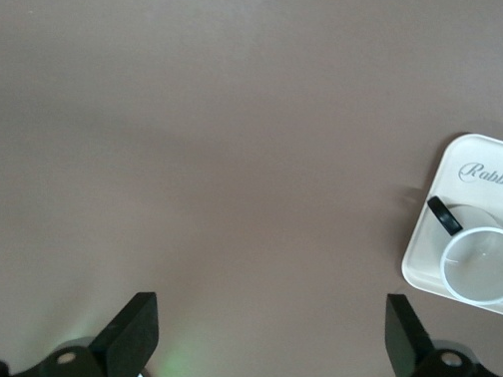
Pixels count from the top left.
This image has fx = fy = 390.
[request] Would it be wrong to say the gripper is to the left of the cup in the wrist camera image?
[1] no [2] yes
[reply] 1
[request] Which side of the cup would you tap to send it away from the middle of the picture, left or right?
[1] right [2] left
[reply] 2
